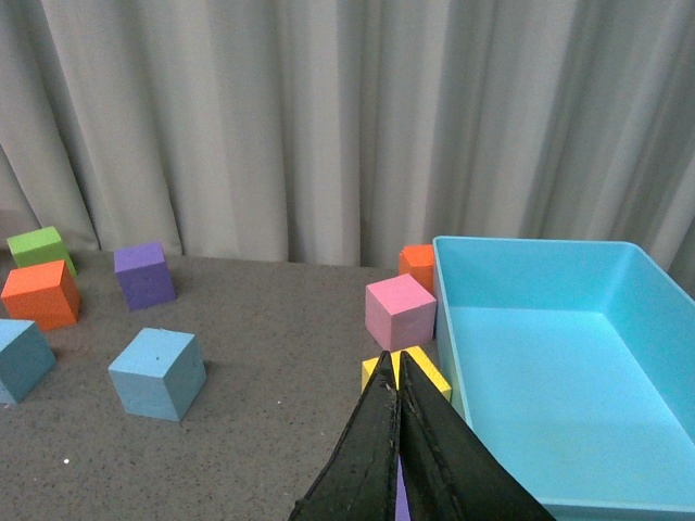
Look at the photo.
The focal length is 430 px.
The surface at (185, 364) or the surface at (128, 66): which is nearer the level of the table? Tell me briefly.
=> The surface at (185, 364) is lower.
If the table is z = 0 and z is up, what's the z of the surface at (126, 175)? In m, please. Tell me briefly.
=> Its height is 0.140 m.
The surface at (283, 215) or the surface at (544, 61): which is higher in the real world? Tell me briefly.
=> It's the surface at (544, 61).
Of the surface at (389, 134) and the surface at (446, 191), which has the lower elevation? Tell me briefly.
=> It's the surface at (446, 191).
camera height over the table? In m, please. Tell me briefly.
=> The camera is at 0.349 m.
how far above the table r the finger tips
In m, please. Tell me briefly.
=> The tips are 0.276 m up.
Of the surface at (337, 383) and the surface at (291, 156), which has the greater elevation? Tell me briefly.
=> It's the surface at (291, 156).
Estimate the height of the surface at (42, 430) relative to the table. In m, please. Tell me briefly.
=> It's 0.000 m up.
